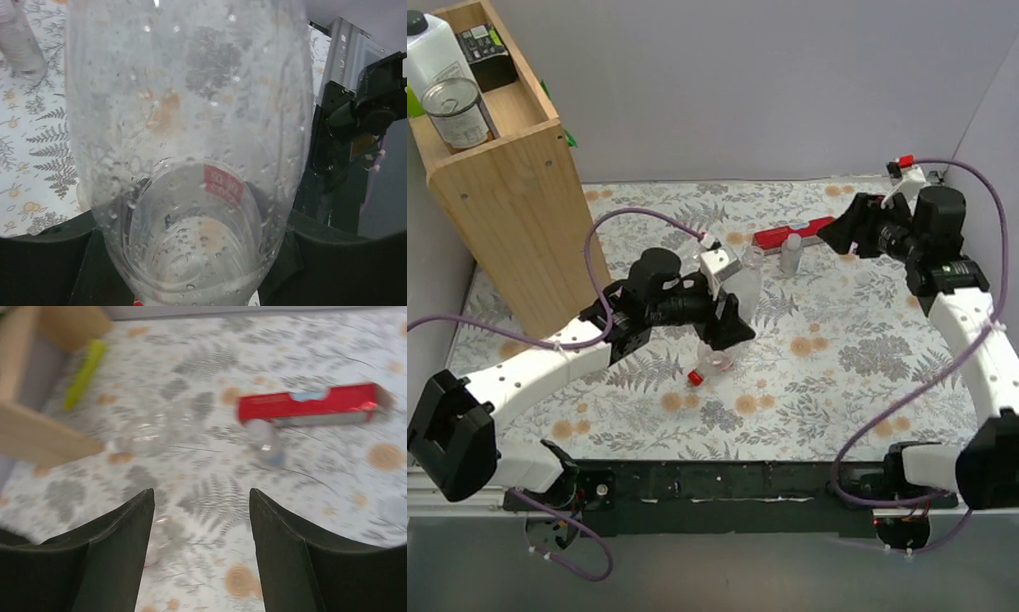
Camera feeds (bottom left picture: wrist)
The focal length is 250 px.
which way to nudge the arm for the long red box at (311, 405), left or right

Going by the photo, right.

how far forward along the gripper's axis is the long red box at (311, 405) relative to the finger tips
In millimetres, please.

Looks like 199 millimetres.

